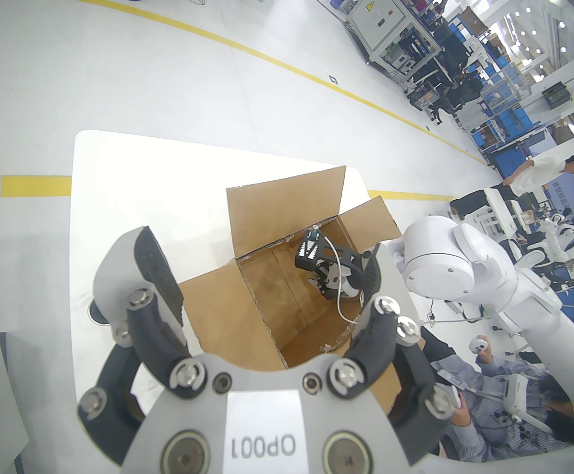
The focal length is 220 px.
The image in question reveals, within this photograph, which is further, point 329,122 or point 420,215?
point 420,215

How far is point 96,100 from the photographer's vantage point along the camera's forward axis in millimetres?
1107

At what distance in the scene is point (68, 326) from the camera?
2.415 ft

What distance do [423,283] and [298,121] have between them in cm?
209.1

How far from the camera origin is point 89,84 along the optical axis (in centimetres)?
111.4

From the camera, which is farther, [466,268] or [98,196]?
[98,196]

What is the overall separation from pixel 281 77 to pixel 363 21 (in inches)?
131.41

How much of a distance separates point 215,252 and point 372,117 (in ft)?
11.322

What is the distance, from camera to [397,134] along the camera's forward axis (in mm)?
3357

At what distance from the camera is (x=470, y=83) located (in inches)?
180.05

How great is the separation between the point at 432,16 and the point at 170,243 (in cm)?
595.8

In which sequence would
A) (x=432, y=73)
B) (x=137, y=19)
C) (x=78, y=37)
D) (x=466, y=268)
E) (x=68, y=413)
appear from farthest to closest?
(x=432, y=73) > (x=137, y=19) > (x=78, y=37) > (x=68, y=413) > (x=466, y=268)

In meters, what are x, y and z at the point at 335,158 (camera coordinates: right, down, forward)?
(0.632, -0.775, 2.155)

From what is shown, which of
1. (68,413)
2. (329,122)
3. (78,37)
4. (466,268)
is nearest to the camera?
(466,268)

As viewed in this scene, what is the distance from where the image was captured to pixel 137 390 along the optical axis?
1.134 ft

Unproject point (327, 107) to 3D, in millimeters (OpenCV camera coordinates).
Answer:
(630, -1476, 2437)

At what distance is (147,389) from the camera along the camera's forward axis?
35.2 cm

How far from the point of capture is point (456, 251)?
0.249 meters

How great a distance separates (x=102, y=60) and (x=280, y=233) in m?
1.688

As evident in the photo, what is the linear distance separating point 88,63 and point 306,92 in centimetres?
193.3

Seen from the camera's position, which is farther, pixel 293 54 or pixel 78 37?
pixel 293 54

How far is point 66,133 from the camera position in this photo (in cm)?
98.0

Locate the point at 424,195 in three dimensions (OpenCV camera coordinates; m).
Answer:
(2.255, -0.585, 3.109)
